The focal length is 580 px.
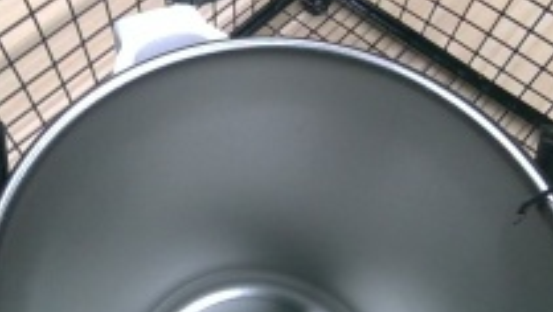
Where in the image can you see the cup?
(289,252)

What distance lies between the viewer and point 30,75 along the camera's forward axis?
0.26 metres

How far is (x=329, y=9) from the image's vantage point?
29.1 centimetres

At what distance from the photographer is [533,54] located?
11.30 inches

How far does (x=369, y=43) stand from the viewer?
27.8 centimetres

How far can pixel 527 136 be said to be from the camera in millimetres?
260

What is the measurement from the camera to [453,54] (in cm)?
28.4

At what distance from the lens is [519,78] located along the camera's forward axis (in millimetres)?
280
